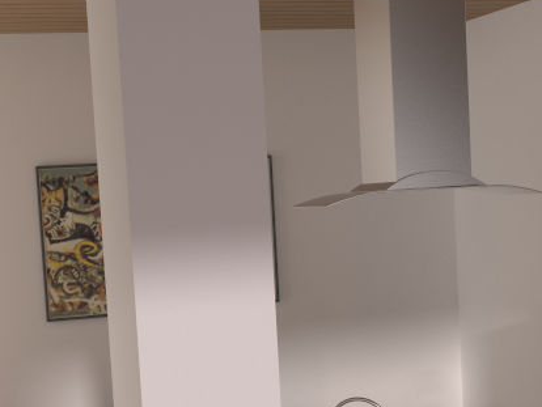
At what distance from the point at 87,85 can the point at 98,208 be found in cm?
64

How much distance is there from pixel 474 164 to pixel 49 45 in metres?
2.39

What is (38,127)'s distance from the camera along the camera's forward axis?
5952 mm

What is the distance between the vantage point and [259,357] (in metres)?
3.23

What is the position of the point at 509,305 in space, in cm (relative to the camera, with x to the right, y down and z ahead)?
(127, 55, 620)

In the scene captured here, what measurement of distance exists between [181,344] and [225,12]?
0.91m

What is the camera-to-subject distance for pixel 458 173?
3.52m

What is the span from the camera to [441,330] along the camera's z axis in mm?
6700

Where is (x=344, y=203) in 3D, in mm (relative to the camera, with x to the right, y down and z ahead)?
(410, 3, 6507)

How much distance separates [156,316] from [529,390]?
135 inches

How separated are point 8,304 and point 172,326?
2.95 m

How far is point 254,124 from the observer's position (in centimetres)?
323

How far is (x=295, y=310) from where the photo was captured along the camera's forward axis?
6401 millimetres

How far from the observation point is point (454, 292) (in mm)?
6729

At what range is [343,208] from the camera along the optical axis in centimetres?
650

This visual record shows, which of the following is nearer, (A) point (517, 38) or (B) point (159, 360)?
(B) point (159, 360)

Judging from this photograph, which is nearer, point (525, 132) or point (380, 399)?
point (525, 132)

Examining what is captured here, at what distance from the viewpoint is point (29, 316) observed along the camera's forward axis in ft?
19.4

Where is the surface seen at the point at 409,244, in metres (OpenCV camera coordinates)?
(0.78, 0.23, 6.63)

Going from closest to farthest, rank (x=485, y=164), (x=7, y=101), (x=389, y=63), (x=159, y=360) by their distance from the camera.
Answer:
(x=159, y=360), (x=389, y=63), (x=7, y=101), (x=485, y=164)

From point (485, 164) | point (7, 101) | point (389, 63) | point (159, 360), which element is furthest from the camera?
point (485, 164)

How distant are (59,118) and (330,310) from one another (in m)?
1.82
